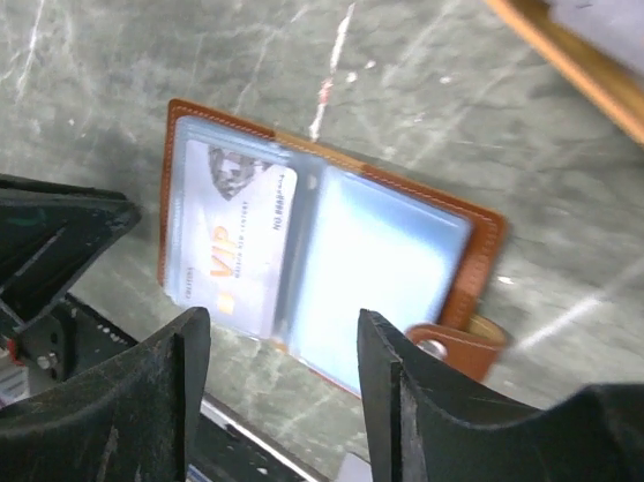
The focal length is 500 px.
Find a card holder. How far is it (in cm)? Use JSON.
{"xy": [308, 239], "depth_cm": 21.5}
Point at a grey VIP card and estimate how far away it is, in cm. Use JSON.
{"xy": [237, 187], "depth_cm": 21.8}
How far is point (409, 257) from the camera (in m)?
0.194
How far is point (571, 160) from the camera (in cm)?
16.3
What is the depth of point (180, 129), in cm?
22.7
